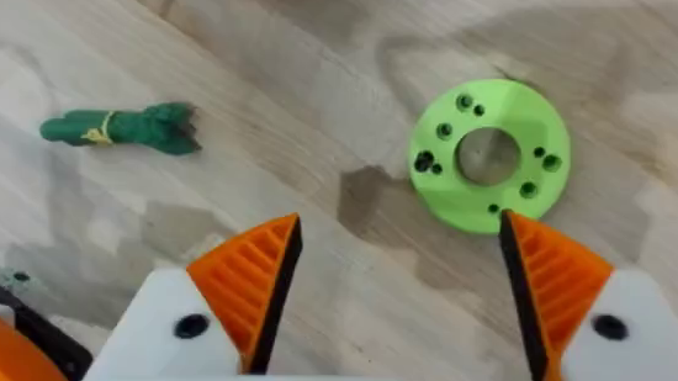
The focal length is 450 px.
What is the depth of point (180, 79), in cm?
30.3
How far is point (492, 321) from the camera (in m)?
0.303
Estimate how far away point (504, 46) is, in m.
0.254
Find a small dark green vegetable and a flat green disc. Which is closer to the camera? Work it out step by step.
Small dark green vegetable: at (118, 126), depth: about 29.8 cm
Flat green disc: at (488, 154), depth: about 27.1 cm
Comparison: 27.1 < 29.8
Closer: flat green disc
